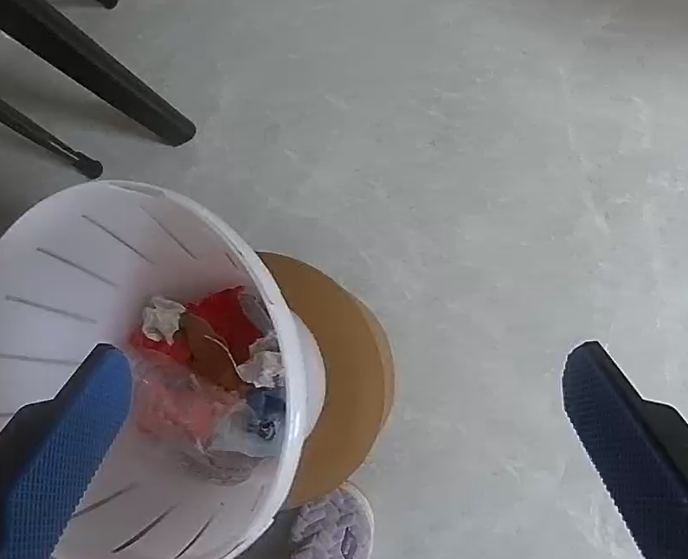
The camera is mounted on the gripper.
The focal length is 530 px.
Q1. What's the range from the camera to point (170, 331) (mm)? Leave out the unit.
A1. 468

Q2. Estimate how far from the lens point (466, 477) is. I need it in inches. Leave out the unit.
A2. 29.5

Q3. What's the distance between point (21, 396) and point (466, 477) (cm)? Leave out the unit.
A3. 61.5

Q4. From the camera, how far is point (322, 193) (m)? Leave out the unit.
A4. 0.849

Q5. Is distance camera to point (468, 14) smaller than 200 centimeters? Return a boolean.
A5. true

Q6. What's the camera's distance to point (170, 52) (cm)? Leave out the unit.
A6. 94.9

